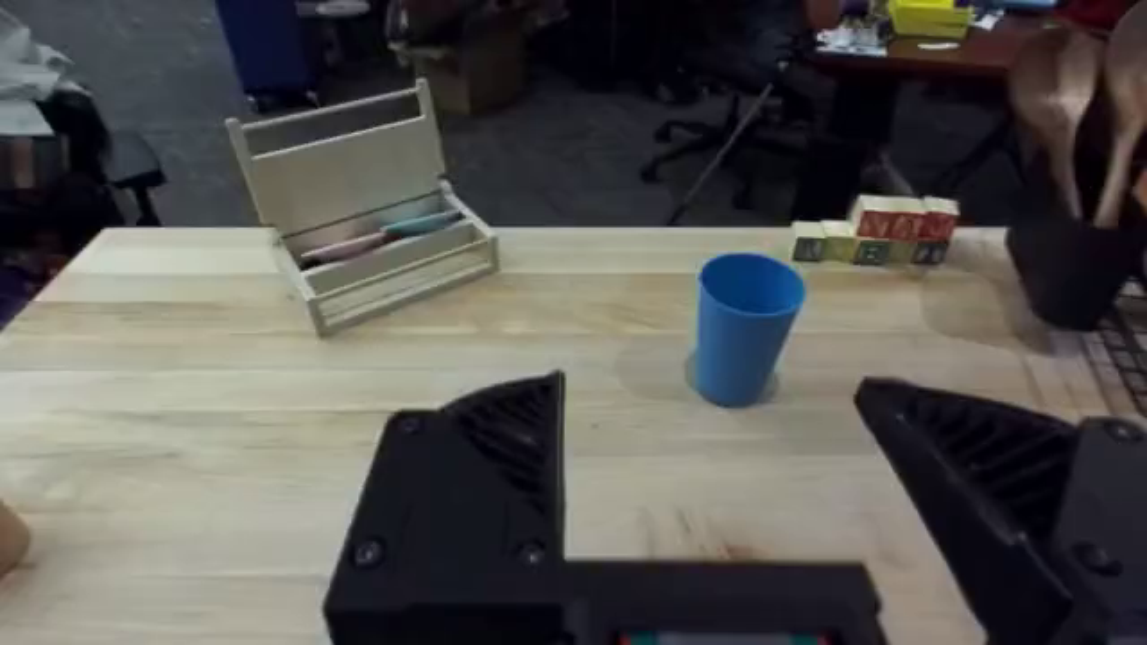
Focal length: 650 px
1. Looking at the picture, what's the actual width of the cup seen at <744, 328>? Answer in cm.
6.5 centimeters.
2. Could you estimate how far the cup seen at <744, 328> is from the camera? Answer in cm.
44.7 centimeters.
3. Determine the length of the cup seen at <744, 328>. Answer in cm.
11.8 centimeters.
